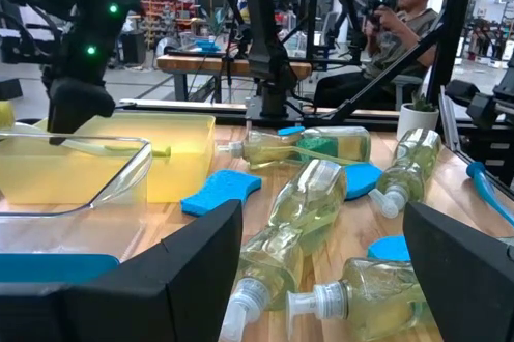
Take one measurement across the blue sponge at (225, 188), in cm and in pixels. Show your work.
Actual span ~ 11.7 cm
Edges: (181, 200), (262, 179)
Apparent span = sqrt((262 - 181)**2 + (200 - 179)**2) = 84 px
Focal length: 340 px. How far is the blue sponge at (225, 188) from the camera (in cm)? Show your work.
Distance = focal length * actual span / apparent span = 340 * 11.7 / 84 = 47.4 cm
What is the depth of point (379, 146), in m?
0.734
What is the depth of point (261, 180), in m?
0.497
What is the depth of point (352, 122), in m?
0.844
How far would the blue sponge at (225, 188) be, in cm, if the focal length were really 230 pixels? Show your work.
Distance = focal length * actual span / apparent span = 230 * 11.7 / 84 = 32.0 cm
